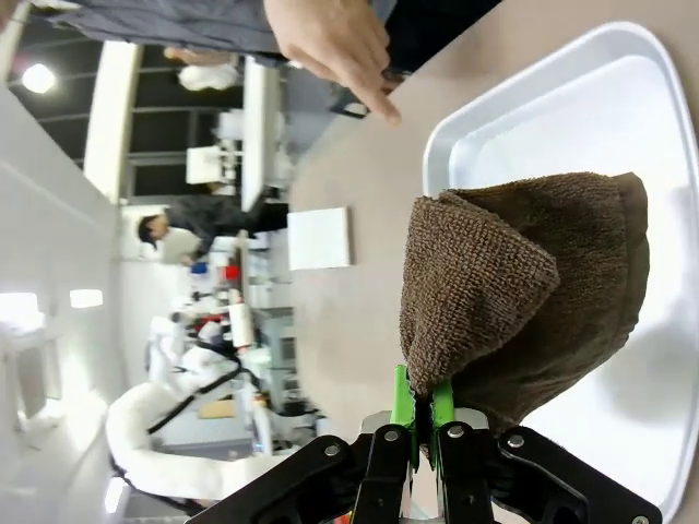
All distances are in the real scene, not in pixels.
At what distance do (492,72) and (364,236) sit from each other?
355 mm

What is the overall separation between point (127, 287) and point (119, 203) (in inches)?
46.46

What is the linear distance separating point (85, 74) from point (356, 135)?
6.037 metres

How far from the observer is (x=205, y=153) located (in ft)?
16.094

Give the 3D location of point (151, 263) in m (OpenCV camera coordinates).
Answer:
(-2.574, -0.136, 4.914)

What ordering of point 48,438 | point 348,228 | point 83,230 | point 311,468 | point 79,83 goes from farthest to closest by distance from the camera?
point 79,83 → point 83,230 → point 48,438 → point 348,228 → point 311,468

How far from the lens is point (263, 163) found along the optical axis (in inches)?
72.40

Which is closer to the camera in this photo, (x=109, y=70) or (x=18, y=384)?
(x=18, y=384)

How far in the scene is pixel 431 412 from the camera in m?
0.114

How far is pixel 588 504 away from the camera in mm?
62

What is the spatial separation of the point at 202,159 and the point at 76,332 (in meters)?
2.708

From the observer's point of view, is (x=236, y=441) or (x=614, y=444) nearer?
(x=614, y=444)

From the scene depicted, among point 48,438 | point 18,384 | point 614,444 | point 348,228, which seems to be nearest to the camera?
point 614,444

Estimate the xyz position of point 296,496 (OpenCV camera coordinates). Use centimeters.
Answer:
(-1.1, 5.1, 8.1)

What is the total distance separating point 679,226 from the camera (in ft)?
0.600

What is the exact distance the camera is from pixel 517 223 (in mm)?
122

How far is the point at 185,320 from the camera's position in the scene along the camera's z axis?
2.109 meters

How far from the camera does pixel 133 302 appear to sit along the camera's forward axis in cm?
480.2

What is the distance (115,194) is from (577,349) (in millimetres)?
5747

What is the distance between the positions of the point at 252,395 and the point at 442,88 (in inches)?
102.72

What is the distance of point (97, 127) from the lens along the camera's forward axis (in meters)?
4.626

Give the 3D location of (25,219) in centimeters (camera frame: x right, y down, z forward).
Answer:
(-246.2, -41.7, 236.7)
